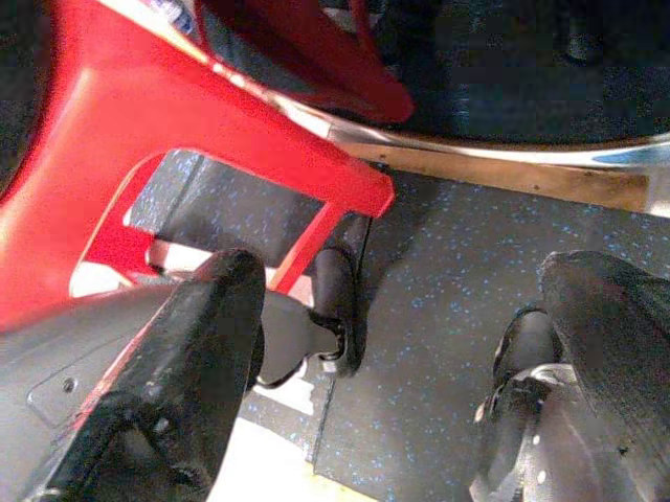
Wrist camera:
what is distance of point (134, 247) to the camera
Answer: 78.4 cm.
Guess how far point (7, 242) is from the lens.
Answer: 28.7 cm.
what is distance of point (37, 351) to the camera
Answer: 17.1 cm.
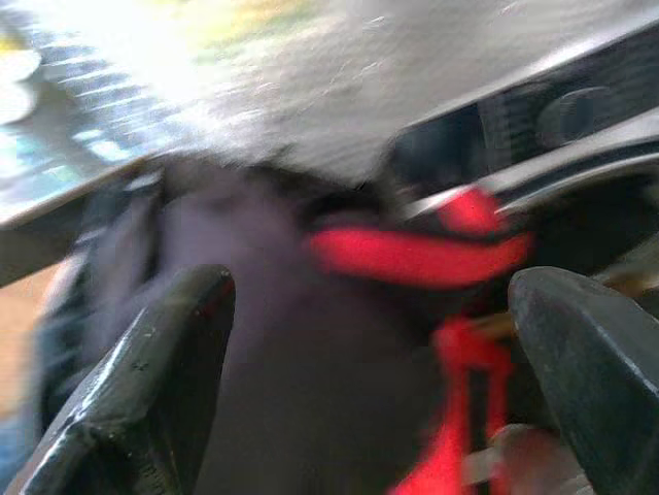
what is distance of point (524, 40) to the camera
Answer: 25.4 cm.
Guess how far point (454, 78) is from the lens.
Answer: 25.8 cm.
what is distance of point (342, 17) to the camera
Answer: 18.8 cm.
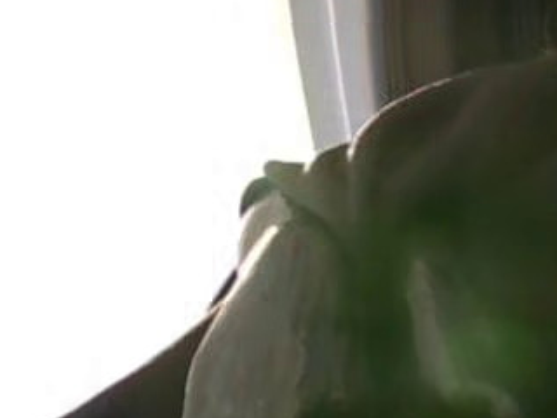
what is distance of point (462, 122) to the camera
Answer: 10.2 cm.
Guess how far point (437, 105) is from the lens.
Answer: 10.7 cm.
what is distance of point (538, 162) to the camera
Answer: 9.9 cm.
